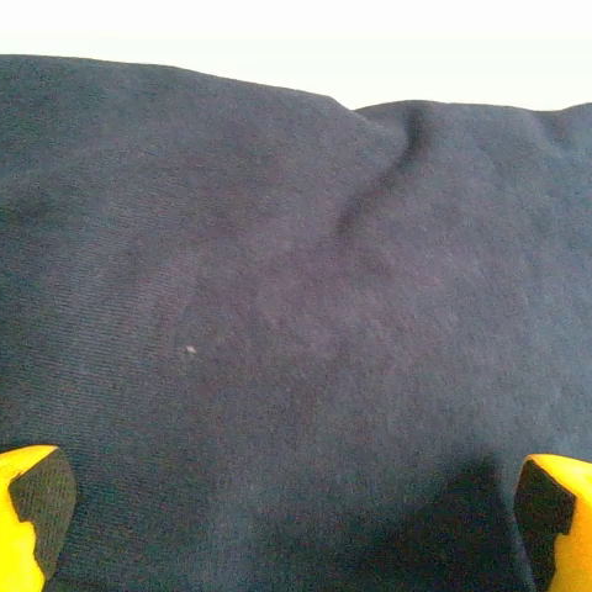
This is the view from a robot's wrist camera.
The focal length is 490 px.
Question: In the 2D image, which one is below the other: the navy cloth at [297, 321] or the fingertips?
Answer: the fingertips

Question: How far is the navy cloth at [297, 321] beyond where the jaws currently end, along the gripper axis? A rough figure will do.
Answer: about 3 cm

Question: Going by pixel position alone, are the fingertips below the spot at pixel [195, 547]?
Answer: no

